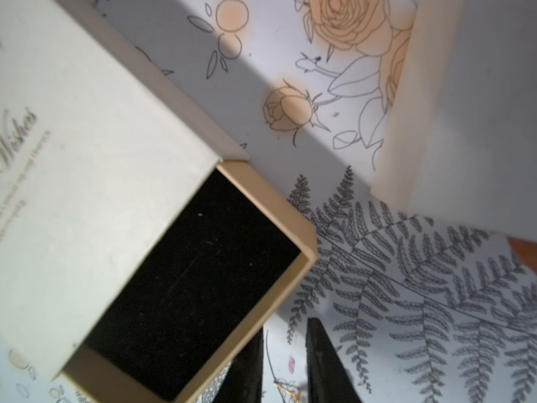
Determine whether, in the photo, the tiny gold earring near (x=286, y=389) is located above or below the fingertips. Below
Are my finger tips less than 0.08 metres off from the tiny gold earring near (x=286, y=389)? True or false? True
